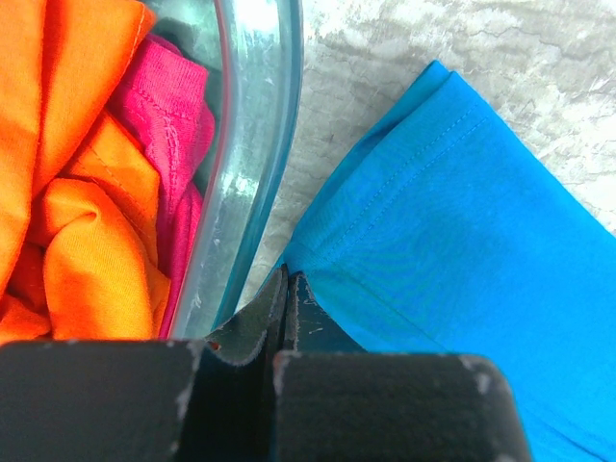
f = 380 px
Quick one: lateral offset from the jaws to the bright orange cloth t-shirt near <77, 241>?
6.6 centimetres left

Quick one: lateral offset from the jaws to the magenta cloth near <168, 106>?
4.2 centimetres left

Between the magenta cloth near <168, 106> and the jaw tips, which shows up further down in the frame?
the jaw tips

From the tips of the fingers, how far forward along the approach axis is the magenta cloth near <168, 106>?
3.3 centimetres

